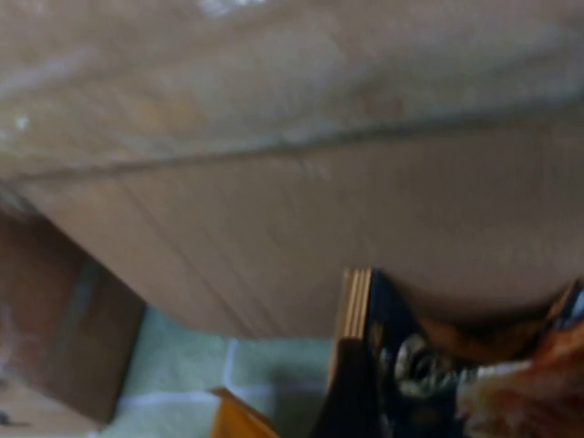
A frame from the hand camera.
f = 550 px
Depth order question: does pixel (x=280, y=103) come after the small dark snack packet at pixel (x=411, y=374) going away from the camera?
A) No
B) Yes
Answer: A) No
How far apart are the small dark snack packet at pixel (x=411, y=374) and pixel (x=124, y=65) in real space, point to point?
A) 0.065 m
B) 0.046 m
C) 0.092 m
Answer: C) 0.092 m
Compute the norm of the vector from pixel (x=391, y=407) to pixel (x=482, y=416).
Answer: 0.023 m
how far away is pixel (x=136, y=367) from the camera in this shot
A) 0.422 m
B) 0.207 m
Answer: B) 0.207 m
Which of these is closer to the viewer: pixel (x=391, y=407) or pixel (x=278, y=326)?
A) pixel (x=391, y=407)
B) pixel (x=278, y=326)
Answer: A) pixel (x=391, y=407)
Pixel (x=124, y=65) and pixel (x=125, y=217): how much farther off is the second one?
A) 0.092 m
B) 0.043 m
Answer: B) 0.043 m
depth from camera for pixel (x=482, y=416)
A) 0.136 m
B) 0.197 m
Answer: A) 0.136 m
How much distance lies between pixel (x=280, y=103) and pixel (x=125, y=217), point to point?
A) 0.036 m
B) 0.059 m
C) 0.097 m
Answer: B) 0.059 m
